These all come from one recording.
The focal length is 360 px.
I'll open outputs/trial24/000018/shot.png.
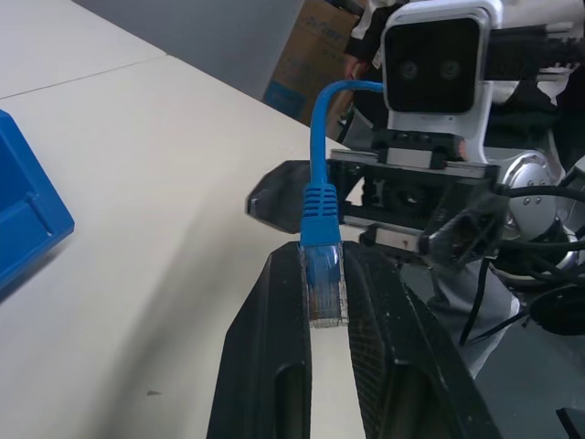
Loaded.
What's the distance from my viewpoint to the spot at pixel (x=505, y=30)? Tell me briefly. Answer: 14.4 centimetres or so.
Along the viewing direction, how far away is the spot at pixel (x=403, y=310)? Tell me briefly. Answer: 6.8 centimetres or so.
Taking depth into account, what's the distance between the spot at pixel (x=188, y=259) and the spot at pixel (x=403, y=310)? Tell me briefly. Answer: Just about 21.3 centimetres.
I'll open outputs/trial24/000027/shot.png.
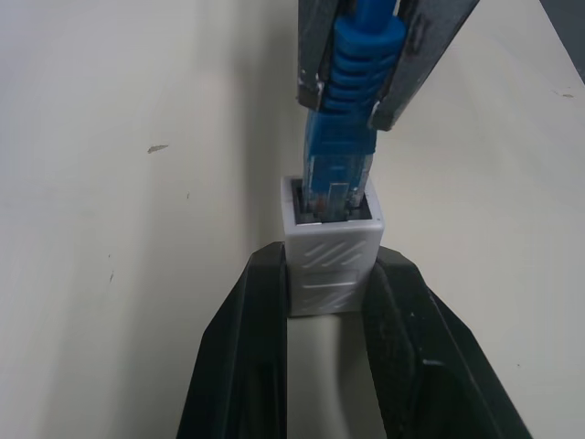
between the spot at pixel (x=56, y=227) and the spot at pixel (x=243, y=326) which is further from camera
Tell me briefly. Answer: the spot at pixel (x=56, y=227)
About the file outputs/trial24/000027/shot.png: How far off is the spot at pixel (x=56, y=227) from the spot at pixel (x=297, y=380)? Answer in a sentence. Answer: That's roughly 8.2 centimetres.
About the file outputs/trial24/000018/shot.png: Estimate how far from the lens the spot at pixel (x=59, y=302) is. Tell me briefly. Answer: 19.2 centimetres or so.
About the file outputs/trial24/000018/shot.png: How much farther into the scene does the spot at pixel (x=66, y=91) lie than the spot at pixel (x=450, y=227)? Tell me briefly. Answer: Something like 22.3 centimetres.
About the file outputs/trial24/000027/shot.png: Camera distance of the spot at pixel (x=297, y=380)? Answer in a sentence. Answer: Its depth is about 8.6 centimetres.
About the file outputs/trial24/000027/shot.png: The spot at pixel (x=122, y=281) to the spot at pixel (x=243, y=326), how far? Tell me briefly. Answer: Close to 5.2 centimetres.
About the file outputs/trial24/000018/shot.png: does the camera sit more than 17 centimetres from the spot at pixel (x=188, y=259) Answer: yes
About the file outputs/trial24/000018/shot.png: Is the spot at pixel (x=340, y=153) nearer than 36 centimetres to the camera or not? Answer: yes
